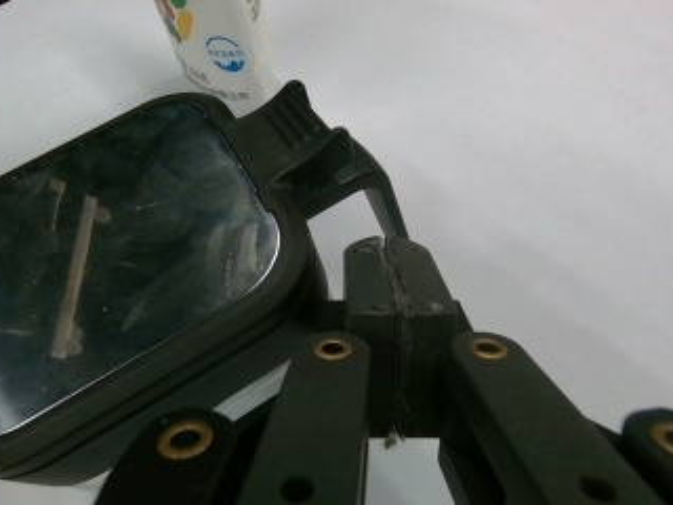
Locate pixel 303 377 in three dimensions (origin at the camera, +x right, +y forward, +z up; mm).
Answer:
(-5, 64, -18)

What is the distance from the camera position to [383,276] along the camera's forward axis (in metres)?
0.09

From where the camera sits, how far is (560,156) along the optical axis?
0.19 meters

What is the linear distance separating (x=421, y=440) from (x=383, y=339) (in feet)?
0.26

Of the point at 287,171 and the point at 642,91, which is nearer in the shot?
the point at 287,171

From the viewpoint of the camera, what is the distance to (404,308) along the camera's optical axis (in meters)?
0.08

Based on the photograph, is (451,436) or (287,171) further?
(287,171)

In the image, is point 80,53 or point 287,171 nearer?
point 287,171

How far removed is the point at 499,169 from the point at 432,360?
139mm

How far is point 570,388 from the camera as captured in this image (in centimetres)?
14.0

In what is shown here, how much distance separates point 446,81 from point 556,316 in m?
0.14

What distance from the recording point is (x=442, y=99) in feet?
0.74

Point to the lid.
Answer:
[102, 285]

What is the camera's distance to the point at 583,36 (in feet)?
0.76

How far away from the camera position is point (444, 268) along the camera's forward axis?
0.563 ft

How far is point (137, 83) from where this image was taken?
28.4cm

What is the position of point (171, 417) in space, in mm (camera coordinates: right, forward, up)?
(-21, 60, -21)

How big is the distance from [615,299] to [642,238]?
0.03m
